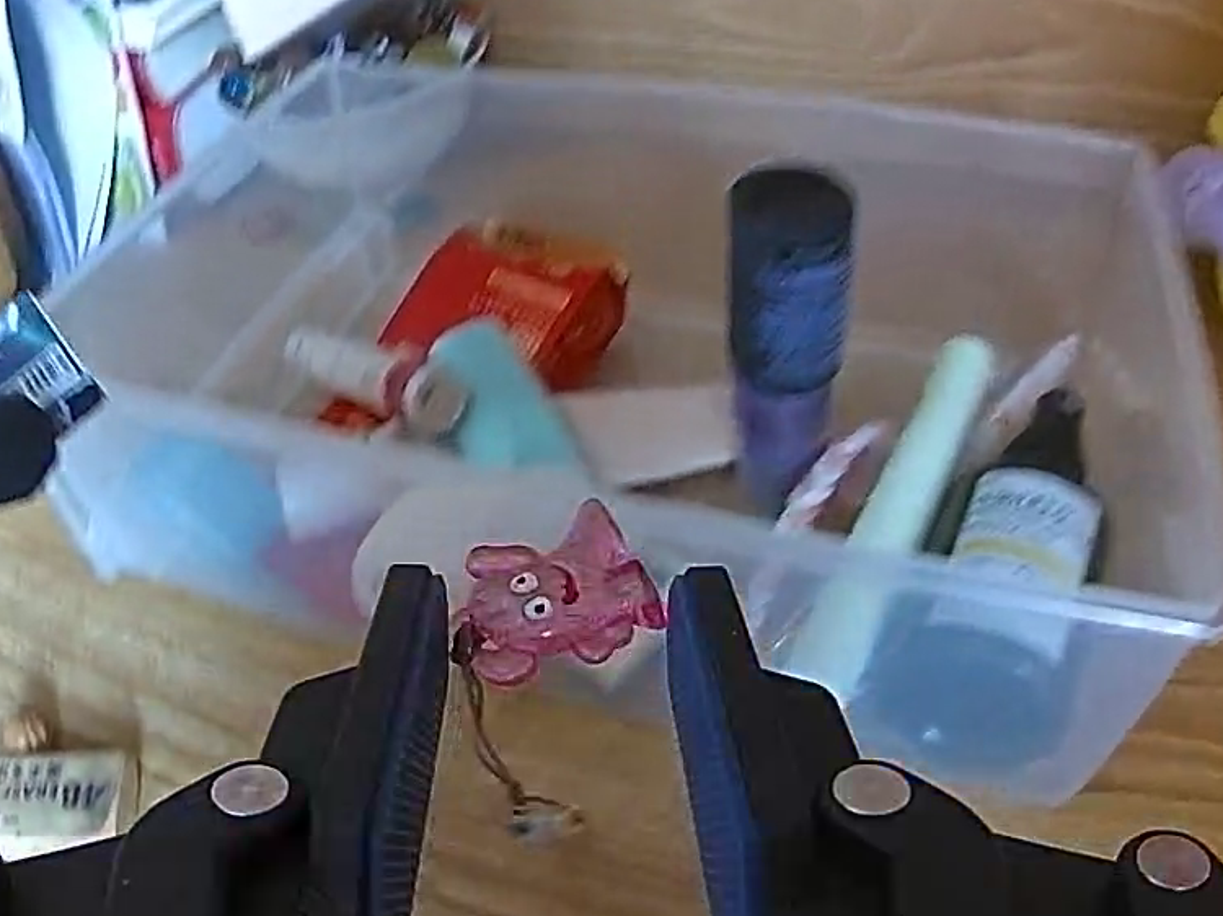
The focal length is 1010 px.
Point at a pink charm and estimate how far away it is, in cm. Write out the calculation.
Pixel: (579, 598)
Edge pixels: (527, 546), (574, 659)
Size in pixels = √((574 - 527)² + (659 - 546)²) = 122 px
Physical size ≈ 1.6 cm
Distance = focal length × physical size / size in pixels = 1010 × 1.6 / 122 = 13.2 cm
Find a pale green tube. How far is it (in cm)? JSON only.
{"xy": [832, 642], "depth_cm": 16.4}
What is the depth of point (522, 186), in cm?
32.1
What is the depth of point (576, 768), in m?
0.204
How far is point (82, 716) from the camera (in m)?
0.222
